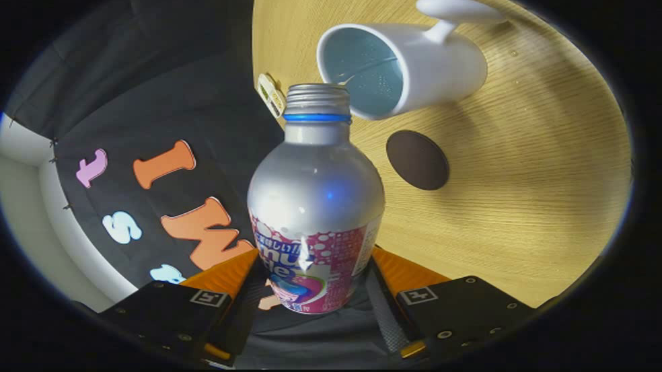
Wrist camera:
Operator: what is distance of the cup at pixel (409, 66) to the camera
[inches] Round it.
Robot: 3 inches.
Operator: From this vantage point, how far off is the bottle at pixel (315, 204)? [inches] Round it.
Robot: 3 inches.
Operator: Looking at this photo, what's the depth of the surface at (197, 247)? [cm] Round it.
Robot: 66 centimeters.
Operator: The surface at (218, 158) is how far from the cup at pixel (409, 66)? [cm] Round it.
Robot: 71 centimeters.
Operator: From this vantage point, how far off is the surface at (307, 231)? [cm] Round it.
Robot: 9 centimeters.
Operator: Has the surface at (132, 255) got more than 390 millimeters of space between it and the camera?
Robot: Yes.
